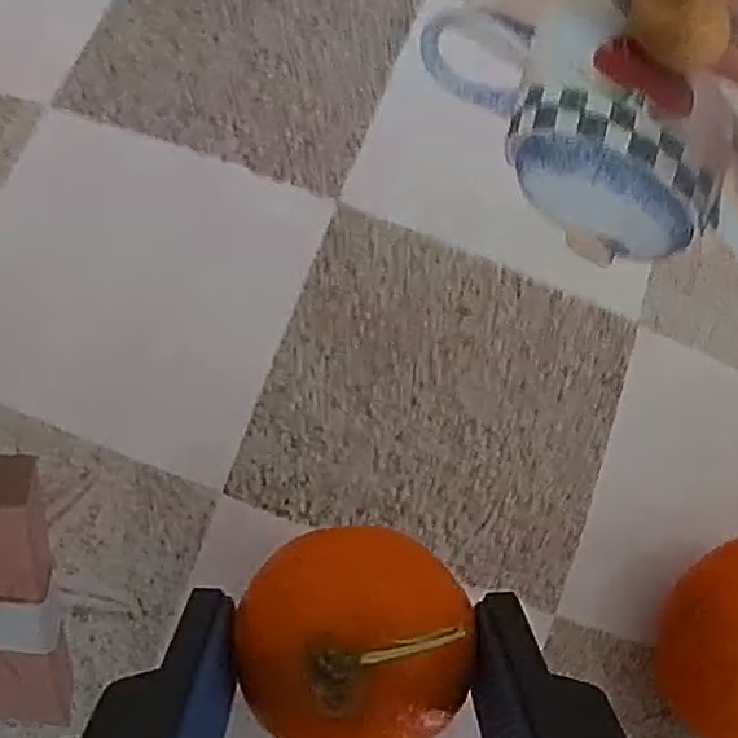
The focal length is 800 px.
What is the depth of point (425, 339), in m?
0.151
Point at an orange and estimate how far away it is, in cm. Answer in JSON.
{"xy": [351, 641], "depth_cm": 10.2}
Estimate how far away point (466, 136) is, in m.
0.160
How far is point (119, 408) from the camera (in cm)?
14.3
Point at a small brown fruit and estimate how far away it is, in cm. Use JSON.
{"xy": [677, 11], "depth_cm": 15.1}
